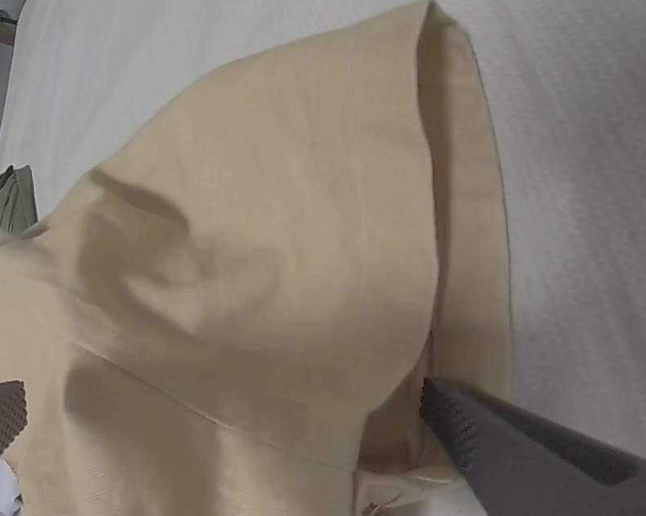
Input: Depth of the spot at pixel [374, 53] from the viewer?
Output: 4.0 inches
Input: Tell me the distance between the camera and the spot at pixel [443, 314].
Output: 4.0 inches
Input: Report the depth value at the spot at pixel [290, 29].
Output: 5.8 inches
